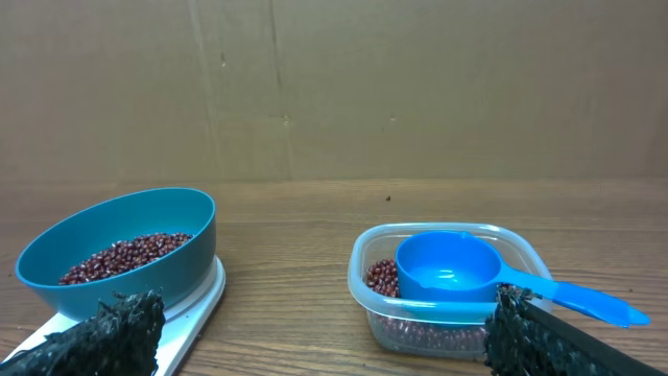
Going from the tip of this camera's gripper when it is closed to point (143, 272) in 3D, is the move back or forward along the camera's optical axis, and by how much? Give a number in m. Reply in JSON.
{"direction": "forward", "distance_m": 0.168}

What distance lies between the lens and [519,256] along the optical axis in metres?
0.298

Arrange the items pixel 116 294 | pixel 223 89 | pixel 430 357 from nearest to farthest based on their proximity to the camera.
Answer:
pixel 116 294 < pixel 430 357 < pixel 223 89

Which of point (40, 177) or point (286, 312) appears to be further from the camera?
point (40, 177)

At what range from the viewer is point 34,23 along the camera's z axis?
0.612 m

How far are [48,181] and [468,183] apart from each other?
0.881 m

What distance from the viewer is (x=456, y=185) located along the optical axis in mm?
581

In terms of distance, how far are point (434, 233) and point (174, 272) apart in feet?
0.779

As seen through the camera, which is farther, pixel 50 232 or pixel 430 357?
pixel 50 232

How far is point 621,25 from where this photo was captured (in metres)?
0.487

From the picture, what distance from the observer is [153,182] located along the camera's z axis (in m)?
0.702

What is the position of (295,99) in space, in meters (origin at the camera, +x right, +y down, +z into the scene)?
(-0.062, -0.153, 0.599)

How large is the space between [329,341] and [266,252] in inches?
6.59

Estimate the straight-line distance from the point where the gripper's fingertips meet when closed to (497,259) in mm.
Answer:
229

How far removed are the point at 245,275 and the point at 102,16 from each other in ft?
1.763

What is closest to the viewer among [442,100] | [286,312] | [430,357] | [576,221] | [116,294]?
[116,294]

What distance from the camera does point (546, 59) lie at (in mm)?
518

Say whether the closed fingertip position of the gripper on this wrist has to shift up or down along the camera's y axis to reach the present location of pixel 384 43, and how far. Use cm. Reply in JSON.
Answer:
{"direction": "up", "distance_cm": 26.5}

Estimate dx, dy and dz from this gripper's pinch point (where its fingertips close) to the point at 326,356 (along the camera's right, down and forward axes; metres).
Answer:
(-0.004, 0.114, 0.200)

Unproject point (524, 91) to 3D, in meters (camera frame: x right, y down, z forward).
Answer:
(0.311, -0.153, 0.540)

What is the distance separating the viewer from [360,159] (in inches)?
24.57

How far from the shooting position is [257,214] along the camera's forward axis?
54.0cm

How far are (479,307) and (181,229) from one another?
327 millimetres

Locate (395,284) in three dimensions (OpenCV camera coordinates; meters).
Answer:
(0.059, 0.091, 0.314)

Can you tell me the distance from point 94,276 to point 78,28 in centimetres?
51.6

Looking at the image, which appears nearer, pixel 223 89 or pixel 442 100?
pixel 442 100

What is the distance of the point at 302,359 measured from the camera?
0.294m
